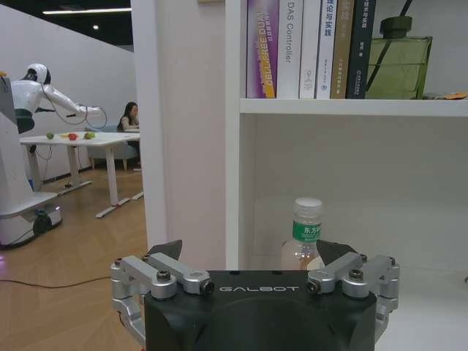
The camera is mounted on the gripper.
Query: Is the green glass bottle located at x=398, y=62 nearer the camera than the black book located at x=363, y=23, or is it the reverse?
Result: The black book.
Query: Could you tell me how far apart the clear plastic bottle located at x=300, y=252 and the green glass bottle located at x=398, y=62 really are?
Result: About 312 mm.
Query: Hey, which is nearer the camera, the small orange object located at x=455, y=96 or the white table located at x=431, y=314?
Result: The small orange object.
